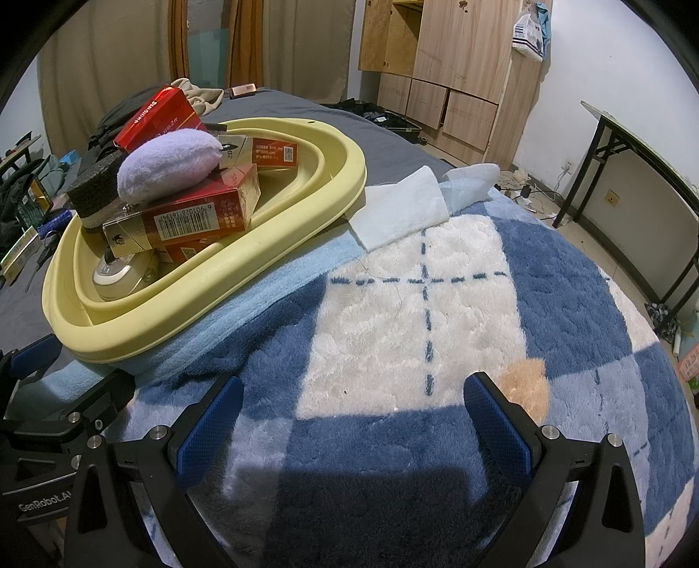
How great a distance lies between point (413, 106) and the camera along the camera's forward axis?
57.09 inches

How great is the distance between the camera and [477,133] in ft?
3.949

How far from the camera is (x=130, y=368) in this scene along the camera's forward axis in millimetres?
90

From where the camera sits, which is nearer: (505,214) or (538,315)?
(538,315)

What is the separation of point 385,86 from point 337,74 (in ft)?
1.239

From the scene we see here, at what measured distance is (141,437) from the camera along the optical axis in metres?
0.074

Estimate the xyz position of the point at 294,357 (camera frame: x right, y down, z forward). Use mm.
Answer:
(-21, 22, 102)

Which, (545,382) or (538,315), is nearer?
(545,382)

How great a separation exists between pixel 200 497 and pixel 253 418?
3.8 cm

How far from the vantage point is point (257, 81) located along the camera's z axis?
4.045 ft

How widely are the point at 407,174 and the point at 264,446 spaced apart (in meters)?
0.222

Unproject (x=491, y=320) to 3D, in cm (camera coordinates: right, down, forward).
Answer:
(6.7, 0.9, 11.0)

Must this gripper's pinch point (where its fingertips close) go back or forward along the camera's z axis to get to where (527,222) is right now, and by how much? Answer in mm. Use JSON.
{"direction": "forward", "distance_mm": 31}

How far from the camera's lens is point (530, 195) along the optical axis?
47.41 inches

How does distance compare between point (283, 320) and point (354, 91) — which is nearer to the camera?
point (283, 320)

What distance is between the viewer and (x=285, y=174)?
0.197 m

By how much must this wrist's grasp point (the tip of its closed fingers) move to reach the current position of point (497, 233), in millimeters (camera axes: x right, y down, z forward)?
(97, -81, 21)

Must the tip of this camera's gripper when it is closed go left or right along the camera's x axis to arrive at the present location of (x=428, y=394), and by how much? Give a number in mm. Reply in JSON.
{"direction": "right", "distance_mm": 29}

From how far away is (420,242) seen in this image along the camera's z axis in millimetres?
144

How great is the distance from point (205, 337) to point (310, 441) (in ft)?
0.195

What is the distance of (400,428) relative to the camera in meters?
0.082

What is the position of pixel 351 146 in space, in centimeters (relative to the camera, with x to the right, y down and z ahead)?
(0.4, -12.0, 18.1)

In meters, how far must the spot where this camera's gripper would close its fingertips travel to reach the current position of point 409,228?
0.089

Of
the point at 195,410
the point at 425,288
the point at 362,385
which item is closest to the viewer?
the point at 195,410

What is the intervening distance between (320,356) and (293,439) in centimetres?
3.4

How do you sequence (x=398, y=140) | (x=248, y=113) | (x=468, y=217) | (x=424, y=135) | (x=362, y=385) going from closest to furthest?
(x=362, y=385), (x=468, y=217), (x=398, y=140), (x=248, y=113), (x=424, y=135)

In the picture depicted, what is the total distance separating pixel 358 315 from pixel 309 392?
0.039m
